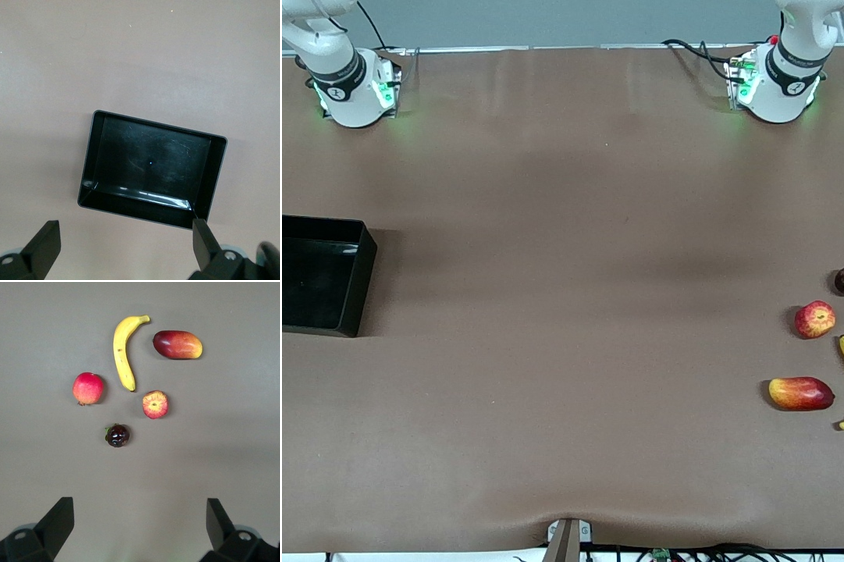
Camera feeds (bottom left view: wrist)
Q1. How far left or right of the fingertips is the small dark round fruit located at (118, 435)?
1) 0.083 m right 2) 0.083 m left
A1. 2)

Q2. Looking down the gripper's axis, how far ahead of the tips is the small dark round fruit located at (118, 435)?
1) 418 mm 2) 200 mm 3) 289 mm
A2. 1)

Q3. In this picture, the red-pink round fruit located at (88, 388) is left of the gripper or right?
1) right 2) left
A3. 2)

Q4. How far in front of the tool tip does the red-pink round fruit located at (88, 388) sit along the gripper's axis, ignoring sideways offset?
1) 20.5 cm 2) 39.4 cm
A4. 2)

